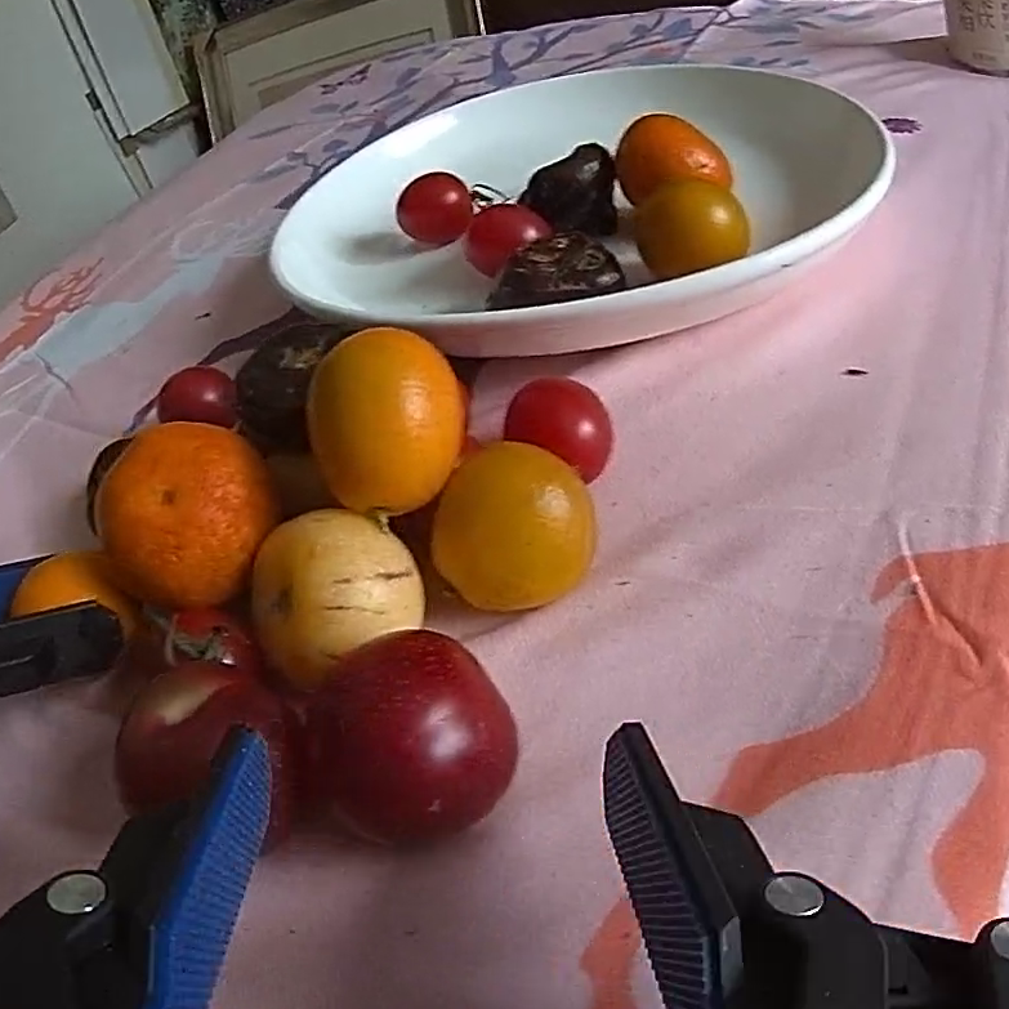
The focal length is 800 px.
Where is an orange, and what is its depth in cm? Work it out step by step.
Location: (187, 504)
Opposite edges: (140, 596), (227, 429)
Span in pixels = √((227 - 140)² + (596 - 429)²) = 188 px
Real span ≈ 4.5 cm
Distance from the camera = focal length · real span / span in pixels = 800 · 4.5 / 188 = 19.1 cm
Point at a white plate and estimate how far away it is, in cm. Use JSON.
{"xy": [809, 155], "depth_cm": 28.1}
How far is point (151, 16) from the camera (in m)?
1.338
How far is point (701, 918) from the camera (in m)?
0.073
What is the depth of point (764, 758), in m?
0.135
